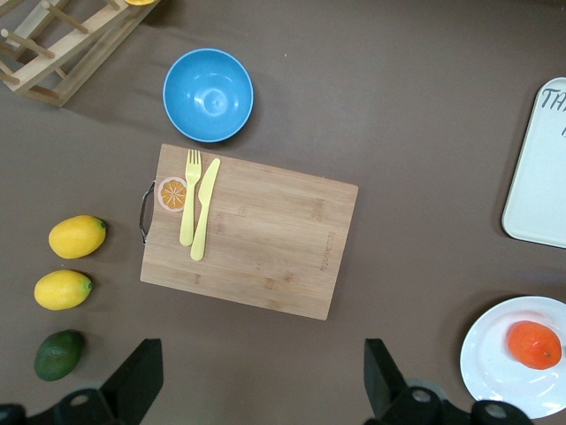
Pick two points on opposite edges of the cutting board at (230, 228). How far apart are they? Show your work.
Real span ≈ 32.2 cm
Edge pixels: (153, 212), (342, 253)
Span in the image = √((342 − 153)² + (253 − 212)²) = 193 px
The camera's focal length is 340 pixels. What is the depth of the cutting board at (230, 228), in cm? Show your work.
Depth = focal length × real span / span in the image = 340 × 32.2 / 193 = 56.7 cm
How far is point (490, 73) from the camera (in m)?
0.547
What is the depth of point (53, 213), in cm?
58.0
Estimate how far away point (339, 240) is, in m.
0.571
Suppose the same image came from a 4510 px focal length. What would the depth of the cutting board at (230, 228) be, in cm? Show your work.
Depth = focal length × real span / span in the image = 4510 × 32.2 / 193 = 752.4 cm
